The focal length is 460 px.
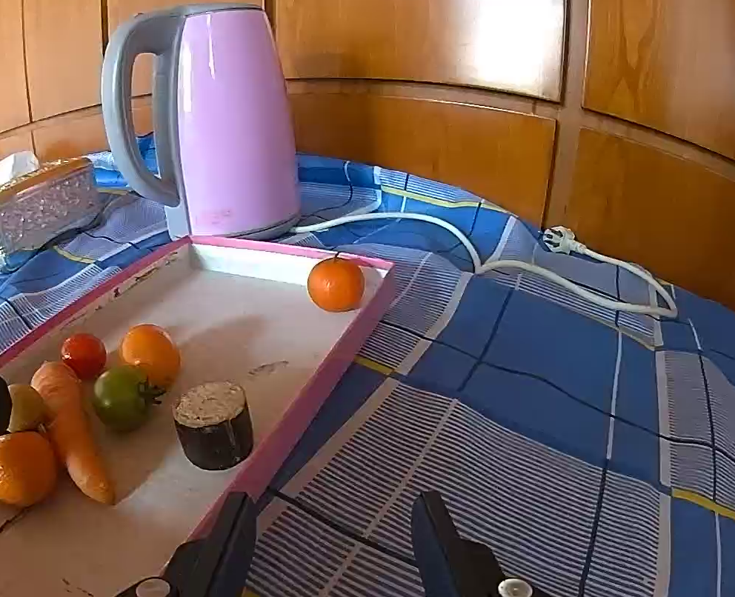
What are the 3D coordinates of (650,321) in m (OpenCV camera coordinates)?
(0.254, 0.009, 0.352)

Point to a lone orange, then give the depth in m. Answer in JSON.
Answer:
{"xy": [336, 283], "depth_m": 0.302}

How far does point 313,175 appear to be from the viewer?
1.891 feet

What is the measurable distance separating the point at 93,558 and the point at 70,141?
38.76 inches

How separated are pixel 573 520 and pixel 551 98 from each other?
430 millimetres

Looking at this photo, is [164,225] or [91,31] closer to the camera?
[164,225]

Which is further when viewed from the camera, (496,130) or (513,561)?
(496,130)

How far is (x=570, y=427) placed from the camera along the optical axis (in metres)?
0.237

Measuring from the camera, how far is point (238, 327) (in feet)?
0.963

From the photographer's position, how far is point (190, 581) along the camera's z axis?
0.069 metres

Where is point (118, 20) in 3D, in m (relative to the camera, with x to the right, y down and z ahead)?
(-0.423, -0.532, 0.625)

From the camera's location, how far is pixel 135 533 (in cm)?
15.0

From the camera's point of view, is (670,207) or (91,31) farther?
(91,31)

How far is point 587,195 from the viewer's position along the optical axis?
0.465m

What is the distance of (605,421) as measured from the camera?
0.245 metres

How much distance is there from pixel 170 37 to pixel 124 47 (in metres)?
0.046

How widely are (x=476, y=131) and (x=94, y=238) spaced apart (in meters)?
0.467

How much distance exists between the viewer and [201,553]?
7.9cm
